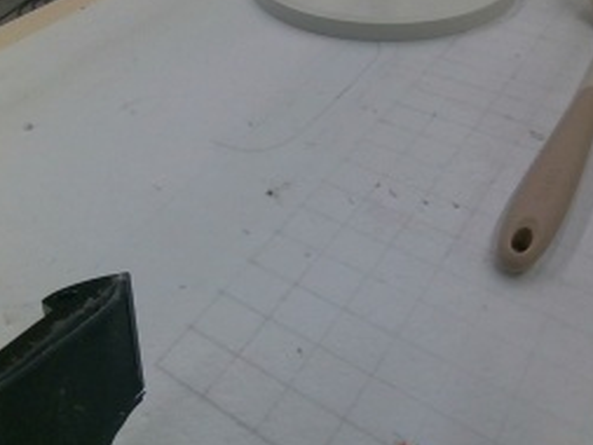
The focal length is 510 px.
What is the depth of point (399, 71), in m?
0.317
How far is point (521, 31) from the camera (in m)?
0.346
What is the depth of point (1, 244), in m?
0.233
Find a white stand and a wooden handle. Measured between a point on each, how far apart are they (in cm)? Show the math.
White stand: at (352, 12), depth ≈ 34.5 cm
Wooden handle: at (540, 202), depth ≈ 22.0 cm
Offset in the image plane ≈ 16.4 cm
Depth offset = 34.5 - 22.0 = 12.5 cm
Total distance = √(offset in the image plane² + depth offset²) = √(16.4² + 12.5²) = 20.6 cm
